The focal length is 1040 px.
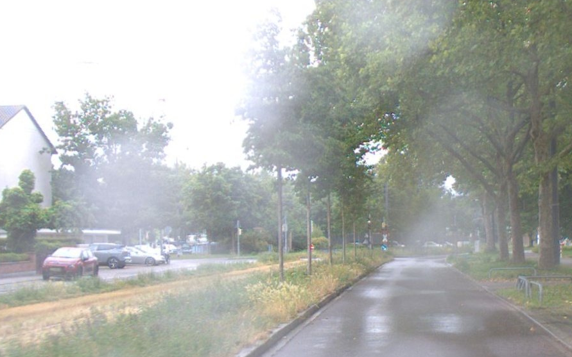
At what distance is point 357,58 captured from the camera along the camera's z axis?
34.9 metres

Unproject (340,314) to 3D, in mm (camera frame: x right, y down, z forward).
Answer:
(1076, 2585, 20585)

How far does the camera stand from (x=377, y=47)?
115 feet

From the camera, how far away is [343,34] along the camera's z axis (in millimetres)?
36789

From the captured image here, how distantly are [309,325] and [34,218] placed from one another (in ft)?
145

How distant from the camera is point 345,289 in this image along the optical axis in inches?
1198

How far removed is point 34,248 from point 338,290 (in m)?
36.3

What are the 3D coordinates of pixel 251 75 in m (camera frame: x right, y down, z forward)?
(-0.79, -2.26, 24.53)

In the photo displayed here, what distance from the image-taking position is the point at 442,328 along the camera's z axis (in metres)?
17.0

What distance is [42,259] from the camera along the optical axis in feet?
186

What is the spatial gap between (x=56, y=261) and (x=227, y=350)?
39427mm

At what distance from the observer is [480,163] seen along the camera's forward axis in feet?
204

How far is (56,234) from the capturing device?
72.4 meters

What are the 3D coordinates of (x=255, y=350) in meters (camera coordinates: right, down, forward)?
(-0.39, 2.09, 13.32)

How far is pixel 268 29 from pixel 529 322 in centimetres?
1004

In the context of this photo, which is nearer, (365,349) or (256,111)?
(365,349)

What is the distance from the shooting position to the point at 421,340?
50.2 ft

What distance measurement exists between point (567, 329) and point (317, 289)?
9.85 metres

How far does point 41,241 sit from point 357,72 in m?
32.5
